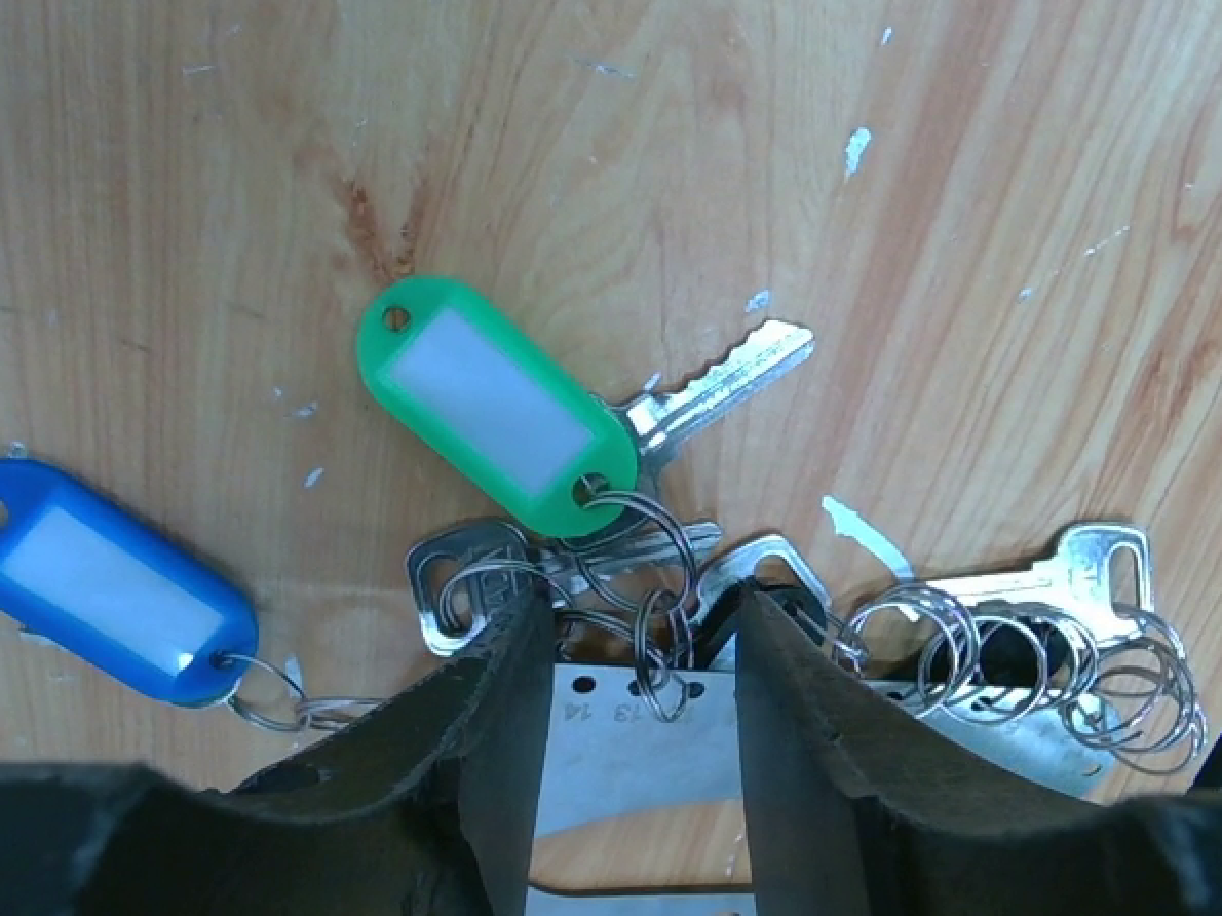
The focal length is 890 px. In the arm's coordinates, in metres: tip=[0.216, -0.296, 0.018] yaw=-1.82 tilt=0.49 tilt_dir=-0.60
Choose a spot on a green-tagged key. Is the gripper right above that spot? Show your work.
Green-tagged key: pixel (495, 401)
Where the gripper would land: (636, 583)
Gap right in the picture ≈ -0.022 m
Gap up in the picture ≈ 0.038 m
Picture right, in the arm's axes = (cos(yaw), sin(yaw)) = (cos(-1.82), sin(-1.82)) = (-0.247, -0.969)
Picture up, in the arm's axes = (-sin(yaw), cos(yaw)) = (0.969, -0.247)
Move = gap right × picture right + gap up × picture up = -0.022 × (-0.247, -0.969) + 0.038 × (0.969, -0.247) = (0.042, 0.012) m
New position = tip + move = (0.216, -0.296) + (0.042, 0.012) = (0.258, -0.284) m
Length of the move = √(0.042² + 0.012²) = 0.044 m
Lined up (within 0.02 m)? 0.044 ≥ 0.02, so no
